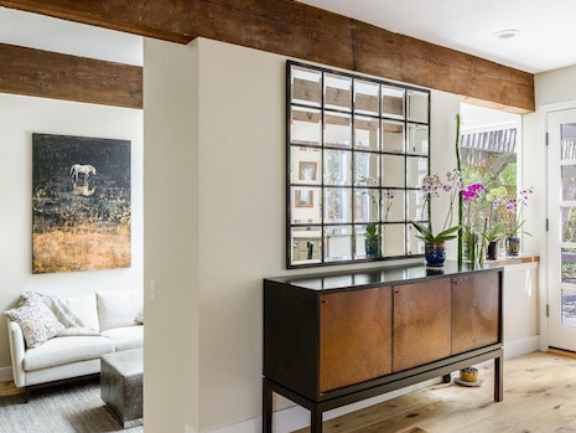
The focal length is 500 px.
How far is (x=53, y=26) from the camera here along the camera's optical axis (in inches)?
137

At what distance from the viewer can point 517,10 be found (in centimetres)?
313

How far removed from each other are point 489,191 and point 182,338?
379 centimetres

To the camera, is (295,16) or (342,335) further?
(295,16)

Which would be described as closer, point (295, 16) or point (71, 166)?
point (295, 16)

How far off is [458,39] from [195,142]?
2.17 metres

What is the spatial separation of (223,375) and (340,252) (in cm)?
101

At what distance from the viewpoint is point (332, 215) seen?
303 centimetres

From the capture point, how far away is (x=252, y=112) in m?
2.72

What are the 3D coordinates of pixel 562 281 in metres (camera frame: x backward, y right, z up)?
(-4.44, 2.37, -0.56)

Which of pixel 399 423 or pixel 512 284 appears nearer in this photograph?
pixel 399 423

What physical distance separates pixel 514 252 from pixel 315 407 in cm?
293

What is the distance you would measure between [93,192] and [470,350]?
11.9 ft

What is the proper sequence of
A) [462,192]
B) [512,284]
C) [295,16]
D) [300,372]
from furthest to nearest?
[512,284]
[462,192]
[295,16]
[300,372]

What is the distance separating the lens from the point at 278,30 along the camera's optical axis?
9.32ft

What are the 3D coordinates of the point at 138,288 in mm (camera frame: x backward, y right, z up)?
(-5136, -1552, -745)

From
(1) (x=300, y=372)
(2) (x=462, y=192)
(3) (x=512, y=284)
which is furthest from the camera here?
(3) (x=512, y=284)

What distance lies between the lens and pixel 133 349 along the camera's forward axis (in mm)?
4377

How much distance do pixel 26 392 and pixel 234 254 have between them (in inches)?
102

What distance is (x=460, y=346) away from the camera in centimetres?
307

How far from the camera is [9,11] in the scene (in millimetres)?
3213

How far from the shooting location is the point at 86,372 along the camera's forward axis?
13.9ft

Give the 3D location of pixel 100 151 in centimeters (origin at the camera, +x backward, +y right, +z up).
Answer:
(-490, -184, 63)
